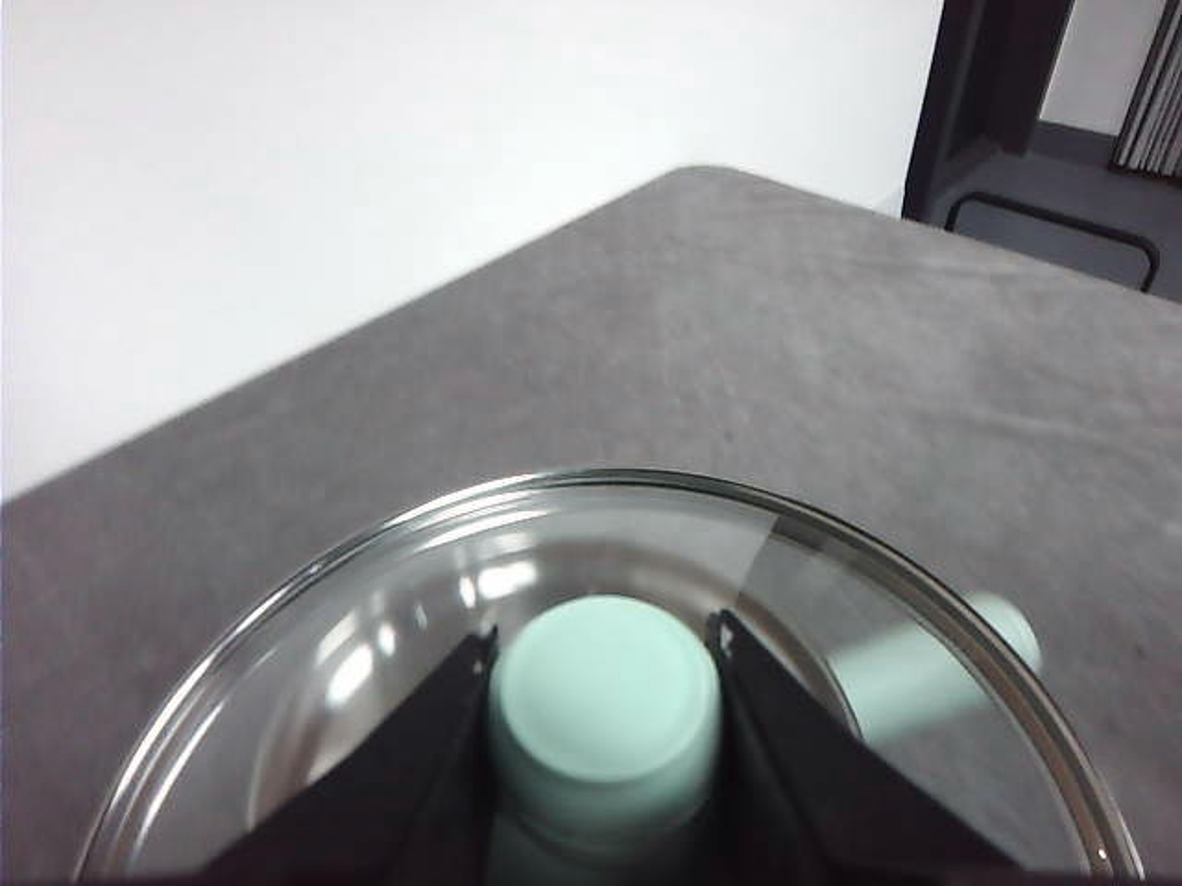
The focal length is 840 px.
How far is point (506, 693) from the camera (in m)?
0.097
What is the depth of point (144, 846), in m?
0.130
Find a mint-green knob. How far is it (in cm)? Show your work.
Location: (604, 709)
Edges: (490, 727), (719, 727)
Size in the image = 719 - 490 = 229 px
Actual size: about 2.6 cm
Depth = focal length * actual size / size in the image = 840 * 2.6 / 229 = 9.5 cm
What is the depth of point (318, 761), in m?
0.147
